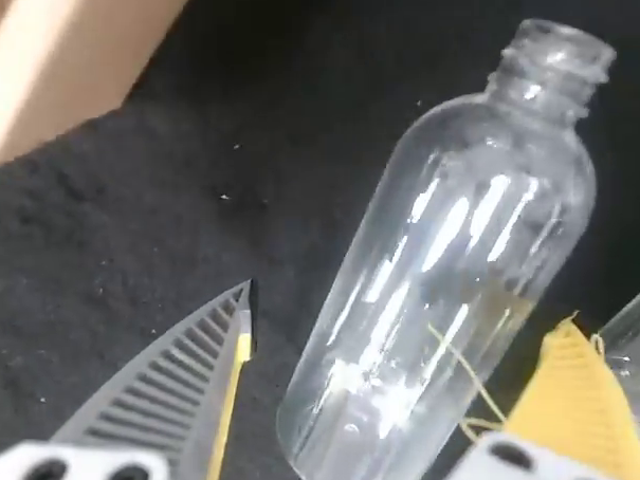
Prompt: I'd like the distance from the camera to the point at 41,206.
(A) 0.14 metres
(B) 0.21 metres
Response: A

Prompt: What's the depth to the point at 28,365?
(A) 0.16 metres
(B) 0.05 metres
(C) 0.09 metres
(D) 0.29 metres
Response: A

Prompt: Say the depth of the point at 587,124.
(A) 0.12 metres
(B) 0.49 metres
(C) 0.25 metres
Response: A

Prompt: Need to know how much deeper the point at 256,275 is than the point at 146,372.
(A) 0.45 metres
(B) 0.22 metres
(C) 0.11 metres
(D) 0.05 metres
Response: D

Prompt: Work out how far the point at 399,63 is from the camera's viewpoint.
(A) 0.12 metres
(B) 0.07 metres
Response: A

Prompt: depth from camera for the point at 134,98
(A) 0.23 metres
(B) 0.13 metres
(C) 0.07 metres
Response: B

